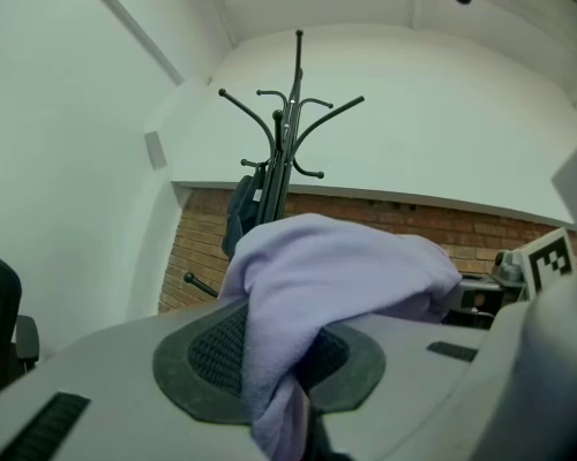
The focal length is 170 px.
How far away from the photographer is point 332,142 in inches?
26.94

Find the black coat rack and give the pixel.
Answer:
(286, 145)

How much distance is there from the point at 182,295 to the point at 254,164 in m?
0.818

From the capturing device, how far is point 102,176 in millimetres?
539

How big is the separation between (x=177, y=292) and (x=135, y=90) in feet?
3.948

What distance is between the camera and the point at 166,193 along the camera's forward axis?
0.835 meters

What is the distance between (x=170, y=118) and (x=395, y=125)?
3.915 ft

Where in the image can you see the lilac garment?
[286,317]

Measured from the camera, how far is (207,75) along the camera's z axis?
0.983m

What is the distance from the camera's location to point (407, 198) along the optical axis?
0.624 metres

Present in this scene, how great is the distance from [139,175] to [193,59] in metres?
0.985

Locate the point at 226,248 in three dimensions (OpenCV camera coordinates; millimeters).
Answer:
(-135, 41, 368)

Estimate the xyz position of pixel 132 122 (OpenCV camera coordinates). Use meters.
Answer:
(-0.849, -0.593, 0.616)

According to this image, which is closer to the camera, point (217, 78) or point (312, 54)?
point (312, 54)

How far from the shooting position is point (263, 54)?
3.198ft

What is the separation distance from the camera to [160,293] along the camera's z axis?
848 mm

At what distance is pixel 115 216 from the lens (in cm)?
64.9

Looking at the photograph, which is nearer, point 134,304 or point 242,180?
point 242,180
